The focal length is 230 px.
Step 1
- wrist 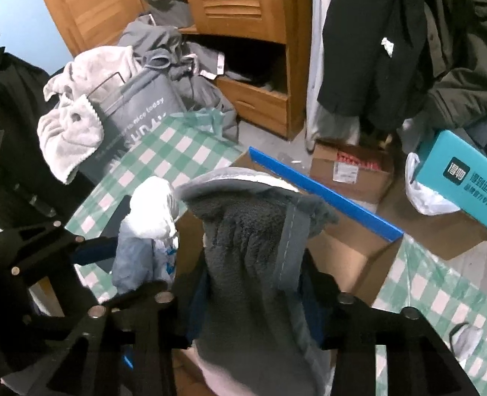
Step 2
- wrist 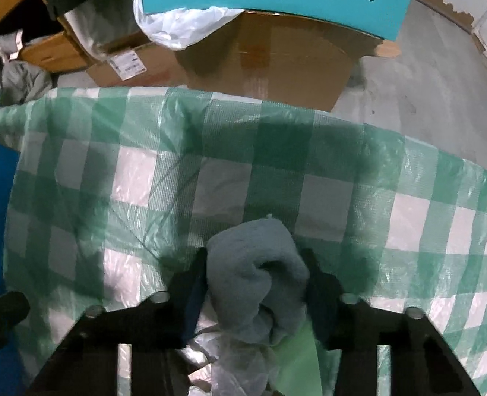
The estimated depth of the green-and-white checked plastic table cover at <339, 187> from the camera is 4.8 inches.
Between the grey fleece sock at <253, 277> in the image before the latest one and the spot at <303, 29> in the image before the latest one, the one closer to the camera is the grey fleece sock at <253, 277> in the image before the latest one.
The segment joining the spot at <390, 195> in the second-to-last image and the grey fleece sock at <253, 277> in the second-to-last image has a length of 25.7 inches.
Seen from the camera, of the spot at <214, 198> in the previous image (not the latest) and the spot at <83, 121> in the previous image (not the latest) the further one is the spot at <83, 121> in the previous image (not the latest).
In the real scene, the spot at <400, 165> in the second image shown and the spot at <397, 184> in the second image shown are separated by 0.5 inches, point to point.
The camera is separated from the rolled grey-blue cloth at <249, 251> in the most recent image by 3.7 inches.
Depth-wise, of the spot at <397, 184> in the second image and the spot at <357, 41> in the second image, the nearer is the spot at <397, 184> in the second image.
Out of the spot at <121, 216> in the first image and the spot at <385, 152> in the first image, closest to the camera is the spot at <121, 216> in the first image.
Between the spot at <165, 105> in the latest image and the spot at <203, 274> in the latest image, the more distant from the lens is the spot at <165, 105> in the latest image.
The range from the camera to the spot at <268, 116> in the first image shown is 33.3 inches.
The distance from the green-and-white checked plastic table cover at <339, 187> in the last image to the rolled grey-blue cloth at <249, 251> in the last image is 2.5 inches.
